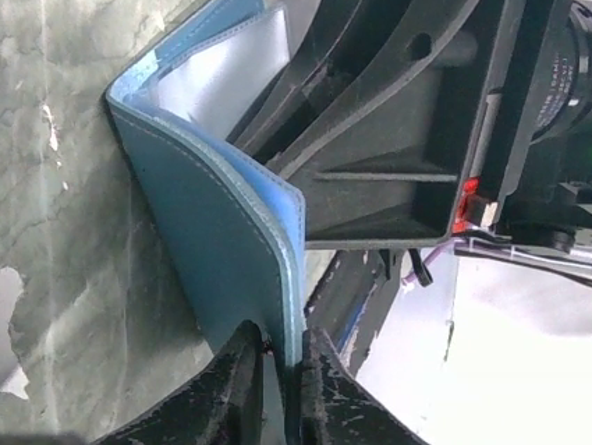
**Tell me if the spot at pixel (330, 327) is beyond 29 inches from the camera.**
No

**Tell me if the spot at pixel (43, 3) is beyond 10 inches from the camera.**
No

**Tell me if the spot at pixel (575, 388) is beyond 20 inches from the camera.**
Yes

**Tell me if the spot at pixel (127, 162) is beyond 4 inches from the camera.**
Yes

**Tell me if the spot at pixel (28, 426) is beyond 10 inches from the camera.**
No

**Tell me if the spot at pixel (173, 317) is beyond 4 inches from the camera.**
Yes

